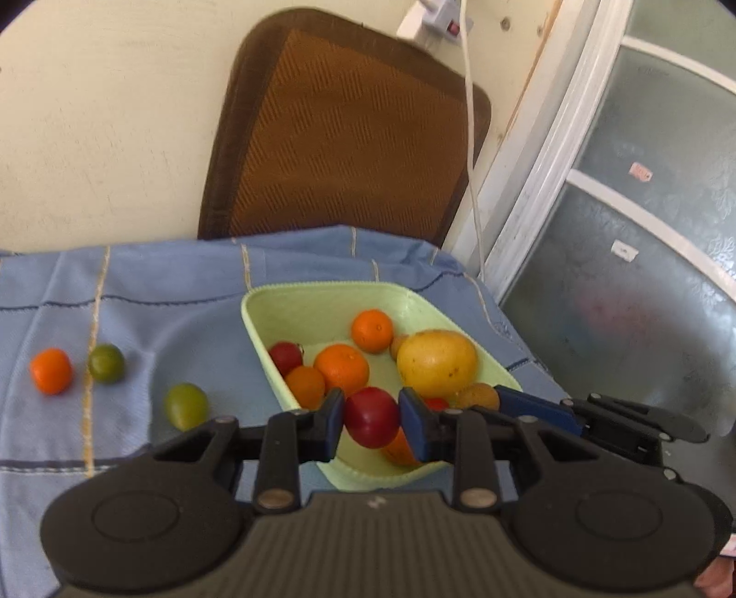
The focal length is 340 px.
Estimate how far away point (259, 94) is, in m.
0.27
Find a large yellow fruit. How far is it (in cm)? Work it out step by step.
Location: (437, 363)
Opposite edges: (396, 361), (478, 371)
Span in pixels = sqrt((478 - 396)^2 + (371 - 361)^2) = 83 px
Actual span: about 6.3 cm
Depth = focal length * actual span / span in pixels = 340 * 6.3 / 83 = 25.8 cm
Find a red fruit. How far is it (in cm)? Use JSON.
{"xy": [371, 416], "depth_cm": 13.8}
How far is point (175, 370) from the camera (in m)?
0.20
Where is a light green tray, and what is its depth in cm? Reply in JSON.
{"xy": [294, 299], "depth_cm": 26.4}
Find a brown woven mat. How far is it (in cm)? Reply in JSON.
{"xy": [349, 134], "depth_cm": 35.5}
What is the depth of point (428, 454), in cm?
10.4
